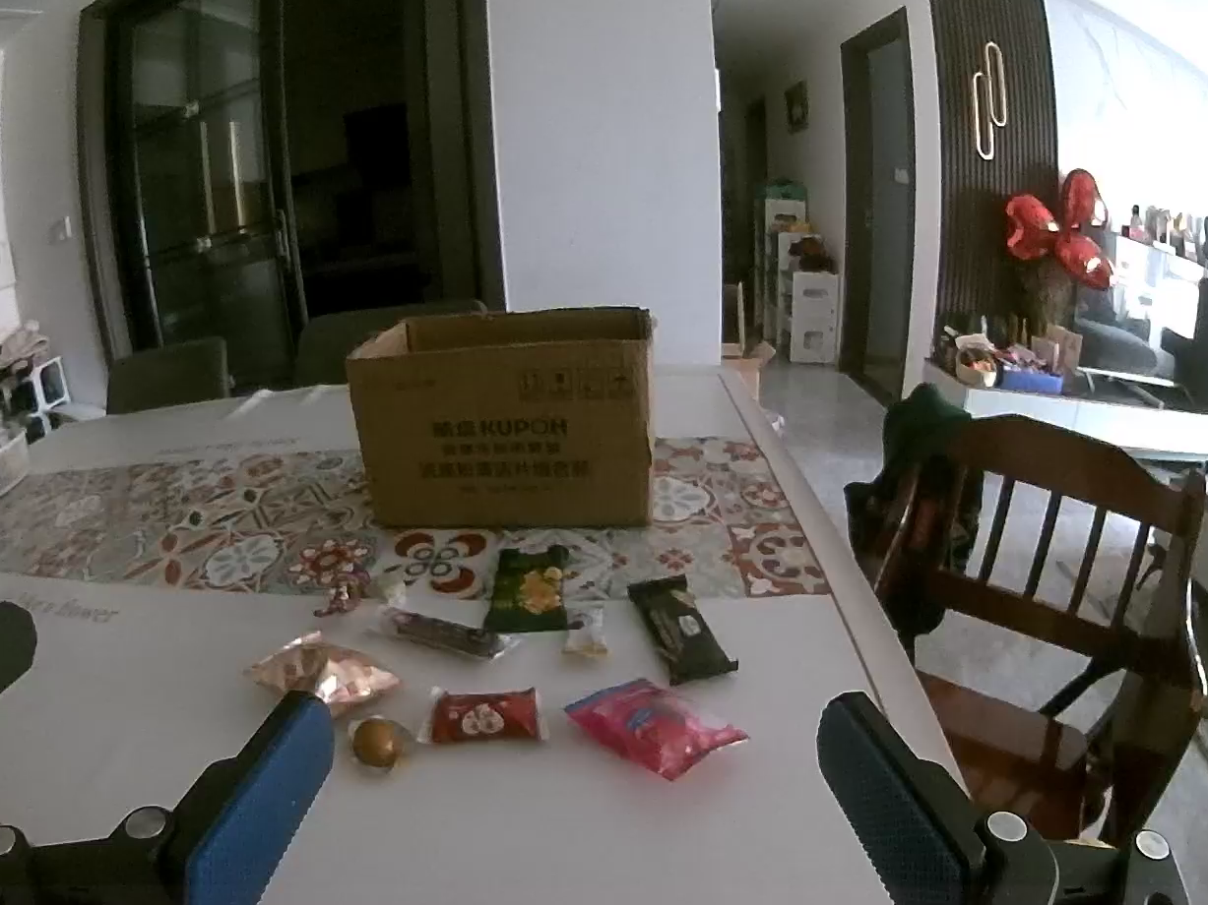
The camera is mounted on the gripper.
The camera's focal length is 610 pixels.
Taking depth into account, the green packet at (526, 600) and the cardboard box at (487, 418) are 14.0 cm apart.
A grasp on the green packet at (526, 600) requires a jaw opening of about 4.6 cm.
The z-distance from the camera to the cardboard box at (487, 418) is 44.0 cm.
